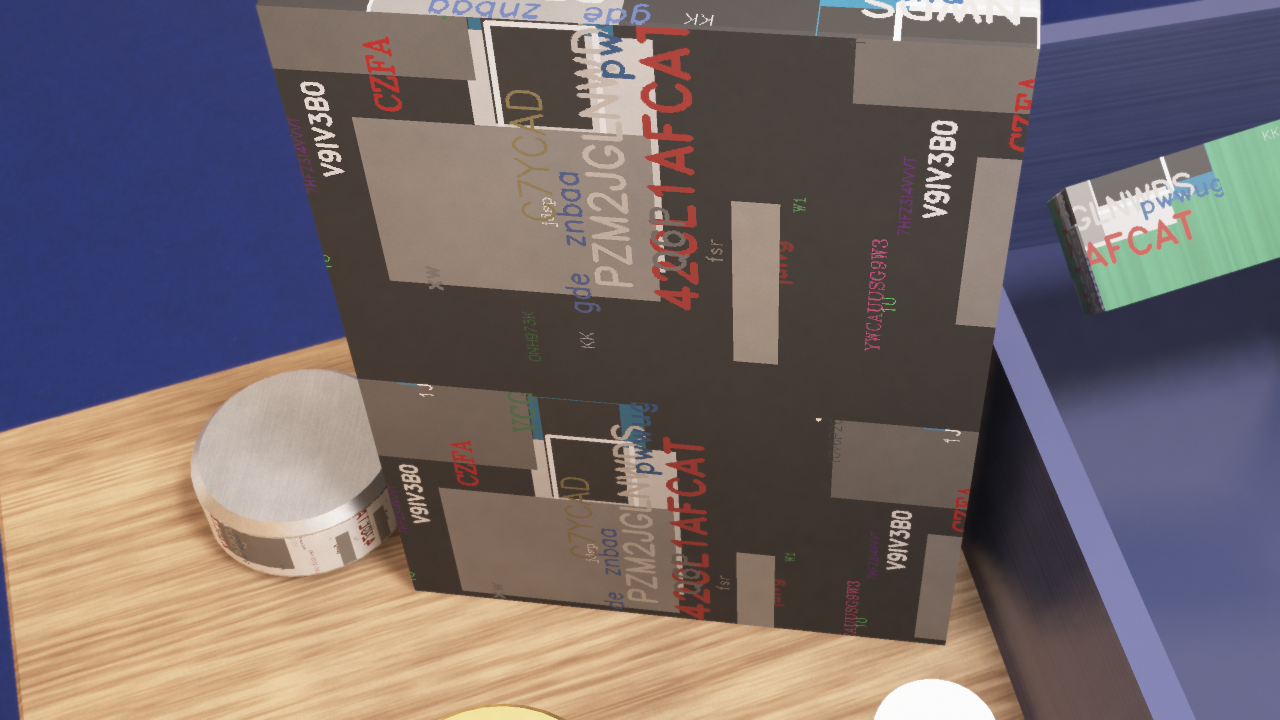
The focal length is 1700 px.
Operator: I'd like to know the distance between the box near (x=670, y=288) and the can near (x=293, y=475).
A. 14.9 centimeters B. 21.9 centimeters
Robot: B.
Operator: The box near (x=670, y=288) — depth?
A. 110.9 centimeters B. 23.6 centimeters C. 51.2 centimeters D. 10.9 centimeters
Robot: C.
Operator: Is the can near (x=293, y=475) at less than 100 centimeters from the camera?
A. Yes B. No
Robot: A.
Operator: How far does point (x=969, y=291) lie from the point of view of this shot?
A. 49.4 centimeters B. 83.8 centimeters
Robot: A.
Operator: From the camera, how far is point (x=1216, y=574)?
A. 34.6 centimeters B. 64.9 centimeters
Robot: B.
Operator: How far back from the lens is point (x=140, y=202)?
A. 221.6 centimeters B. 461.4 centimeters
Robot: A.
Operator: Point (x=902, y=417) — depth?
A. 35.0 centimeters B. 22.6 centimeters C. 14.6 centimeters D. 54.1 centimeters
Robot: D.
